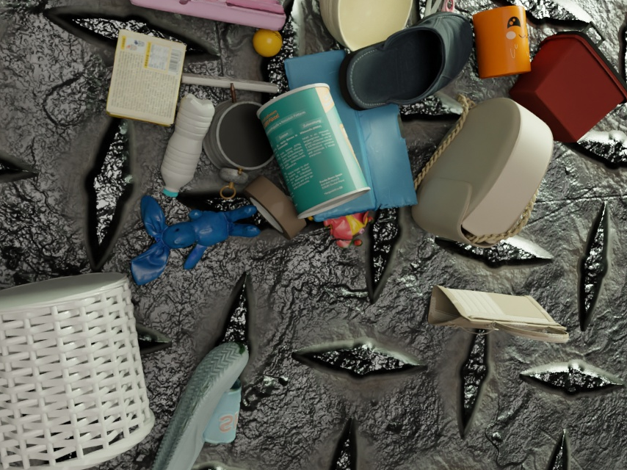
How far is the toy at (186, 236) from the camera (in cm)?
89.2
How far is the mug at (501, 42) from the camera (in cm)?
103.8
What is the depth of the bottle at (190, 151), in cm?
88.1
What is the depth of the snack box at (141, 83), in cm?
86.1
